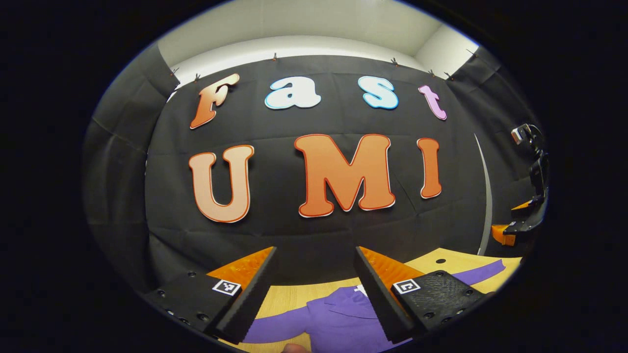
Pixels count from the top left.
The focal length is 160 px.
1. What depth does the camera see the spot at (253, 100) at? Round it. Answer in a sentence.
The camera is separated from the spot at (253, 100) by 59 centimetres.
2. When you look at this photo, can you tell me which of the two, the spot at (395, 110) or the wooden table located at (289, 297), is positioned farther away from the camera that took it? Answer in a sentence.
Seen from the camera, of the spot at (395, 110) and the wooden table located at (289, 297) the further one is the spot at (395, 110).
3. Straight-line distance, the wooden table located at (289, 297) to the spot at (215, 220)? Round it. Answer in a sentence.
The 3D distance between the wooden table located at (289, 297) and the spot at (215, 220) comes to 50 centimetres.
